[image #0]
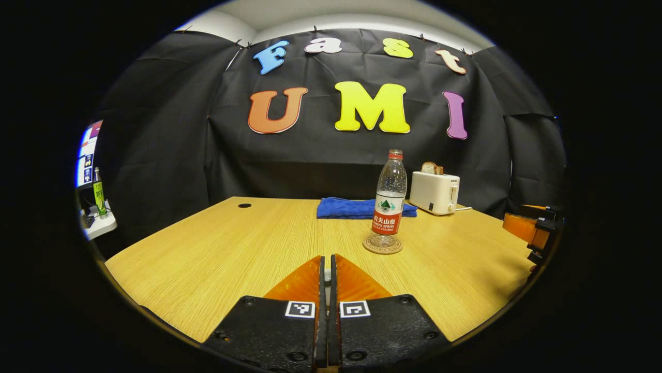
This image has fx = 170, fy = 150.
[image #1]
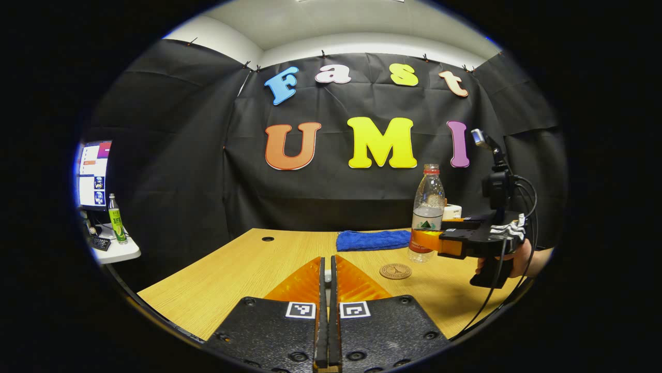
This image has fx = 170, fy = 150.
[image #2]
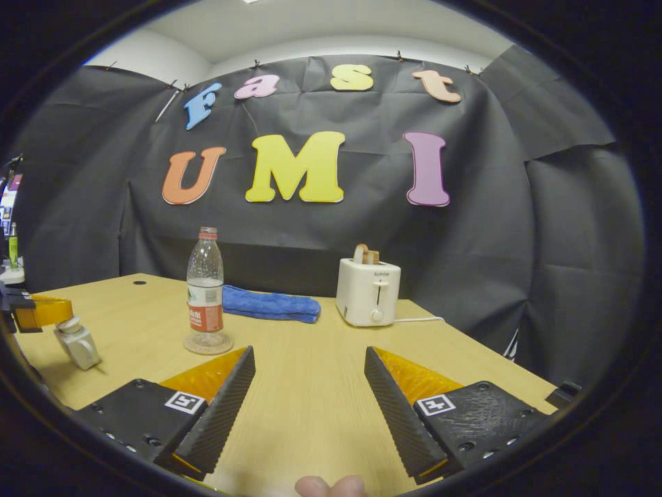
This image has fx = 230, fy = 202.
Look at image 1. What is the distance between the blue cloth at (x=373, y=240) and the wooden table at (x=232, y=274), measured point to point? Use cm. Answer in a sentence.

It comes to 45.2 centimeters.

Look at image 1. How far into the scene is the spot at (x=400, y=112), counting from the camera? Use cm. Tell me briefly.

Close to 67.1 centimeters.

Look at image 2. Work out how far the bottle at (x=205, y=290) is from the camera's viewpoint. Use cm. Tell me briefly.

About 29.3 centimeters from the camera.

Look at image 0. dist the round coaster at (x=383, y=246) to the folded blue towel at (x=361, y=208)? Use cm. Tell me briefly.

Around 20.3 centimeters, point to point.

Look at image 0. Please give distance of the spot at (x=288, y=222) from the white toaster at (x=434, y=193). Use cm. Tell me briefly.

Around 46.6 centimeters.

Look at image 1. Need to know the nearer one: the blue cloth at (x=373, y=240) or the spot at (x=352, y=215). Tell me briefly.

Should be the blue cloth at (x=373, y=240).

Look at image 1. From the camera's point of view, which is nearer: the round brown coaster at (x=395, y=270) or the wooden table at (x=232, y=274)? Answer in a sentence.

That's the wooden table.

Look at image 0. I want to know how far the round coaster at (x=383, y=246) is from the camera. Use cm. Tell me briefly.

About 28.9 centimeters from the camera.

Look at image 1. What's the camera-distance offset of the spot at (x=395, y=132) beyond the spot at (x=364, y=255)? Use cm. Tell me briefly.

21.3 centimeters, approximately.

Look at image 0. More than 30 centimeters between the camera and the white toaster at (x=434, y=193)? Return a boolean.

true

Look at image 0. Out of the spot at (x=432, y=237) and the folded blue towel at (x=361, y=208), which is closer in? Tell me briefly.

Should be the spot at (x=432, y=237).

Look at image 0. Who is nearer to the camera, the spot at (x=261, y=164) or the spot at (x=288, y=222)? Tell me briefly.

the spot at (x=288, y=222)

